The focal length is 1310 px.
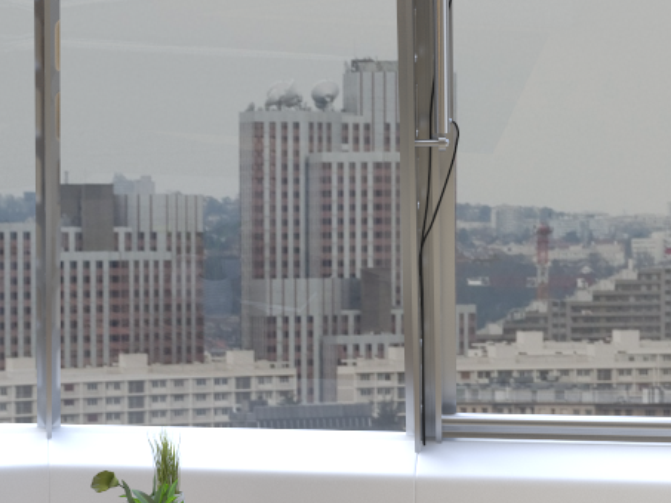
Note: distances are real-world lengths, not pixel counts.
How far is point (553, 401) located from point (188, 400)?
1598 millimetres

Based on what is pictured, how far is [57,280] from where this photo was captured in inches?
228

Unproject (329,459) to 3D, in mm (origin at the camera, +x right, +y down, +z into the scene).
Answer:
(-26, 863, 5440)

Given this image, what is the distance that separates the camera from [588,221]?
5.46 meters

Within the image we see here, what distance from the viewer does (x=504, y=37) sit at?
5303 mm

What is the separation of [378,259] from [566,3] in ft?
4.20

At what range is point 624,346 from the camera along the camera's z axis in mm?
5590

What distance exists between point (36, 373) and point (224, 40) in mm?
1762

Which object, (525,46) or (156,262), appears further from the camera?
(156,262)

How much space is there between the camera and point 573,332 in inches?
220

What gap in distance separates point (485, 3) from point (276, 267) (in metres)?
1.39

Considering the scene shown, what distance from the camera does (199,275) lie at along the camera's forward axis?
18.8 ft

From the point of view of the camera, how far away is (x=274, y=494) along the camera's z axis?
5.35 meters

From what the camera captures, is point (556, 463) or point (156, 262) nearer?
point (556, 463)

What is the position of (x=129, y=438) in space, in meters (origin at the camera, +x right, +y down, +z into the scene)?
(-0.90, 0.82, 5.69)

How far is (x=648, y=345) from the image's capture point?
18.3 feet

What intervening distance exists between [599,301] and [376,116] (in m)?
1.20

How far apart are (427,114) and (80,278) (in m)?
1.70

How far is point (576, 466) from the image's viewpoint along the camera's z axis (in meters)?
5.31

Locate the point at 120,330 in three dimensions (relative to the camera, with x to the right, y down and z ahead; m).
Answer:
(-0.96, 0.36, 5.84)
